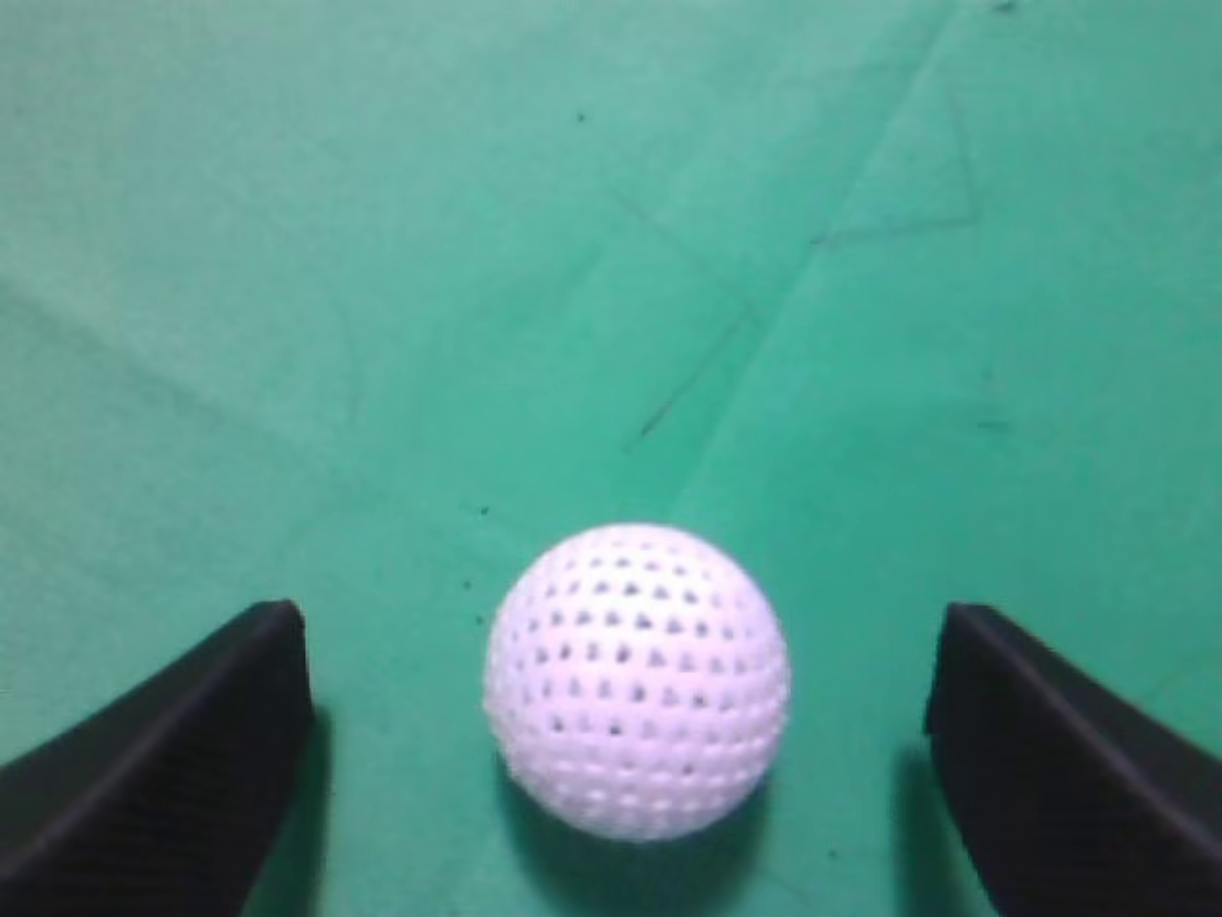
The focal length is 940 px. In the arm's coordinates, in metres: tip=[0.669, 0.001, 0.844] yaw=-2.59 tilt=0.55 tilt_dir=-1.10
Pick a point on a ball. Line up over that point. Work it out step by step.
Ball: at (638, 660)
Spot straight below the gripper: (628, 674)
Error right in the picture ≈ 0.000 m
Error up in the picture ≈ 0.002 m
Picture right, in the arm's axes = (cos(yaw), sin(yaw)) = (cos(-2.59), sin(-2.59)) = (-0.852, -0.524)
Picture up, in the arm's axes = (-sin(yaw), cos(yaw)) = (0.524, -0.852)
Move = error right · picture right + error up · picture up = 0.000 · (-0.852, -0.524) + 0.002 · (0.524, -0.852) = (0.001, -0.002) m
Target = tip + move = (0.669, 0.001) + (0.001, -0.002) = (0.670, -0.001) m
Distance to move = √(0.001² + (-0.002)²) = 0.002 m
Lined up to begin with (within 0.02 m)? 0.002 < 0.02, so yes
